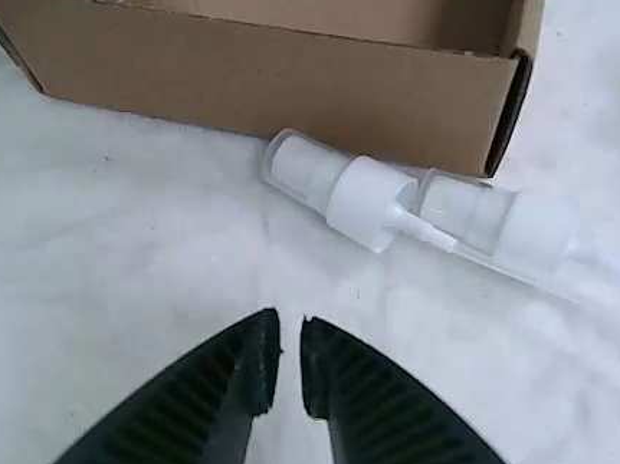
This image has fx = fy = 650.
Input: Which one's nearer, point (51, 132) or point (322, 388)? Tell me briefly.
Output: point (322, 388)
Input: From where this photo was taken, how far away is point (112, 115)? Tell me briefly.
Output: Maybe 221 millimetres.
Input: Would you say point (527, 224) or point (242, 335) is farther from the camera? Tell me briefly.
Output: Point (527, 224), by depth.
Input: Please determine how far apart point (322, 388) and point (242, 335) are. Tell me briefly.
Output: approx 19 millimetres
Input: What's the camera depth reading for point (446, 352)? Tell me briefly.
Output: I'd say 177 millimetres.
